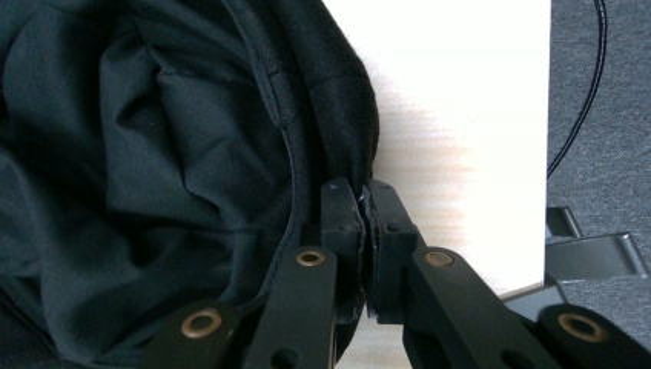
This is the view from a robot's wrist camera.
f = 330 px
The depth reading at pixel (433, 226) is 151 mm.
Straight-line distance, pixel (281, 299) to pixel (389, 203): 42 mm.
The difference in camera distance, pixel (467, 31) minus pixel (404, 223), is 59 mm.
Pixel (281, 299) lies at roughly 61 mm from the camera.
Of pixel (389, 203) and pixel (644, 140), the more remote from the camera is pixel (644, 140).
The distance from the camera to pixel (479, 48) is 139 mm.
